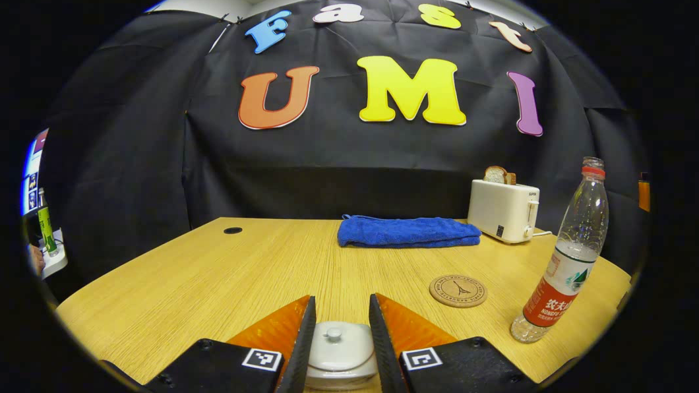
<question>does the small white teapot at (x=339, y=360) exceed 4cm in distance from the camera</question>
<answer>Yes.</answer>
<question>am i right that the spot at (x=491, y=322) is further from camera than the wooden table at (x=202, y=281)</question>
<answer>No.</answer>
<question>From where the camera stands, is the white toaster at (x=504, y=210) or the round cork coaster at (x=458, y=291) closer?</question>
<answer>The round cork coaster.</answer>
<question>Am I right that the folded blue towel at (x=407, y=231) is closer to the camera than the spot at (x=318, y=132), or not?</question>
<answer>Yes.</answer>
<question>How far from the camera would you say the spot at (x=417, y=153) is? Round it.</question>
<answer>23in.</answer>
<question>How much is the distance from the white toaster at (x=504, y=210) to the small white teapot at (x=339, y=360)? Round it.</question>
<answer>20in.</answer>
